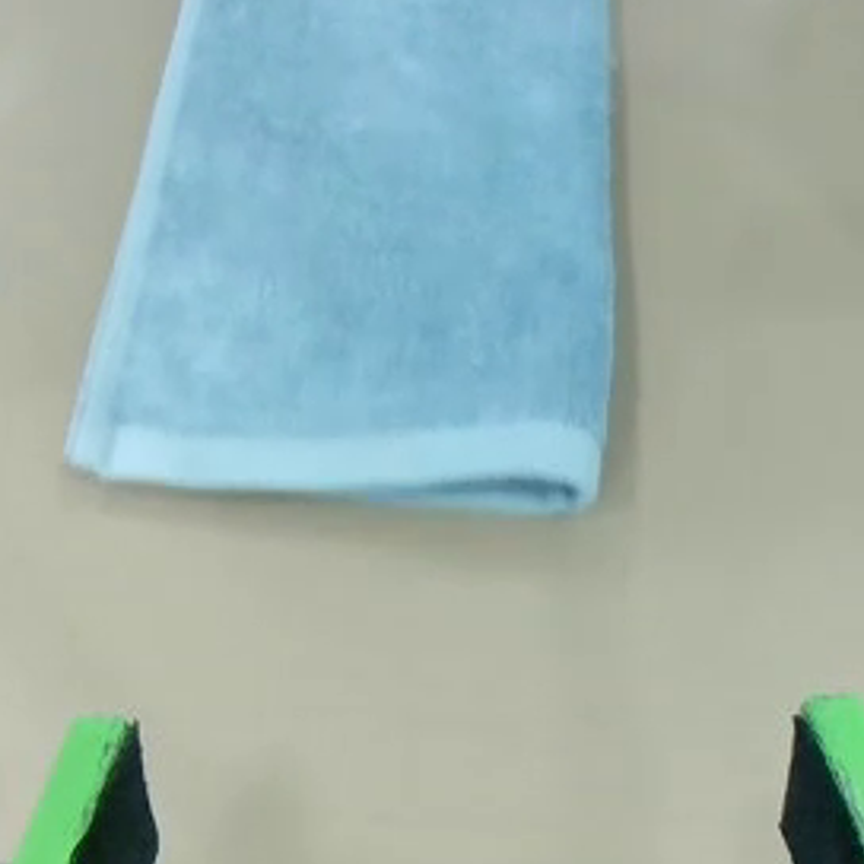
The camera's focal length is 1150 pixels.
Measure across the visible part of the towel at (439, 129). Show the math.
True size ~ 16.7 cm
Endpoints: (156, 109), (609, 142)
Size in pixels = sqrt((609 - 156)**2 + (142 - 109)**2) = 454 px
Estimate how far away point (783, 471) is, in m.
0.36
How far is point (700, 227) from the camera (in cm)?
39.7
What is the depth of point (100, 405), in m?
0.36
